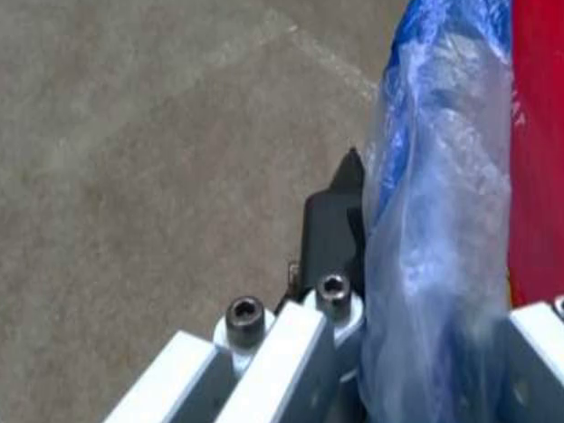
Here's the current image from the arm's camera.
Operator: From the camera, how far is the surface at (x=85, y=381) in inches? Number only.
Robot: 16.8
Operator: what depth is the surface at (x=492, y=1) at
Measure in inches. Number only.
Robot: 3.5
Operator: Out of the surface at (x=548, y=232) and the surface at (x=61, y=119), which one is the farther away?
Robot: surface at (x=61, y=119)
Operator: Estimate, in the real 3D scene, the distance from the surface at (x=548, y=232) to the surface at (x=85, y=381). Measure in inches. Number only.
Robot: 16.7
Operator: How much distance separates the camera from the surface at (x=352, y=2) in inches? Number only.
Robot: 34.8
Operator: How far does the surface at (x=542, y=200) lie from the point of view of this shot in inches? Number only.
Robot: 3.8
Operator: Tell me how far into the scene the surface at (x=471, y=37) sits, measured from the camera. Measure in inches. Number only.
Robot: 3.6
Operator: In three-dimensional space, how far apart are the surface at (x=471, y=37) and the surface at (x=61, y=119) in inches? Number only.
Robot: 24.6
